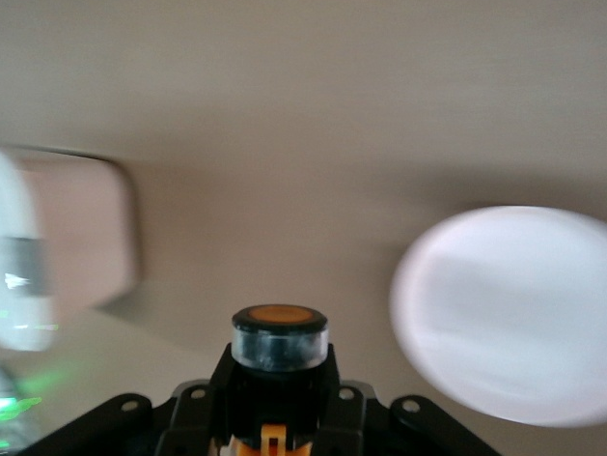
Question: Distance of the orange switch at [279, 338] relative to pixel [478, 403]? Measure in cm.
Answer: 28.4

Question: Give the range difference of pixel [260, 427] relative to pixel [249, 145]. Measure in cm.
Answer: -28.2

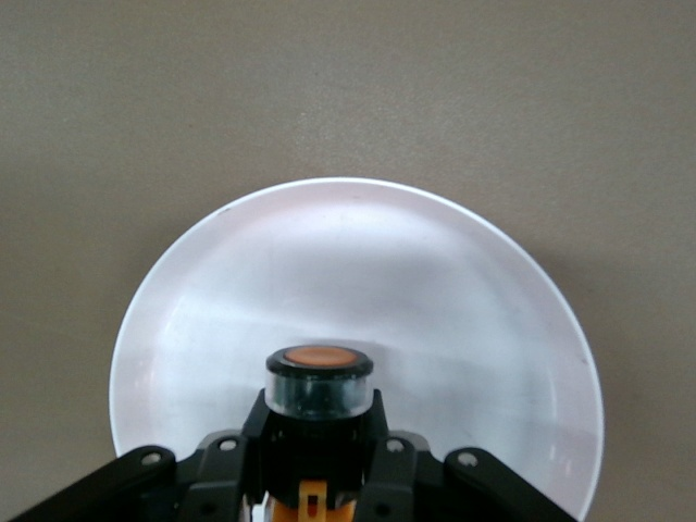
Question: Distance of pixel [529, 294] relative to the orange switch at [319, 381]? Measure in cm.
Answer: 8.0

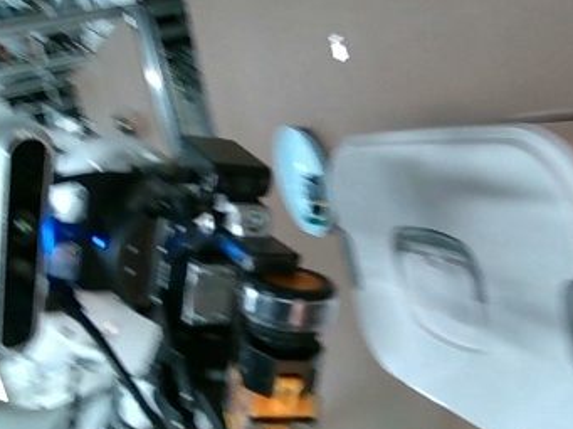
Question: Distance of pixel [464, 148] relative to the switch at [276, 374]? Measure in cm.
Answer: 21.3

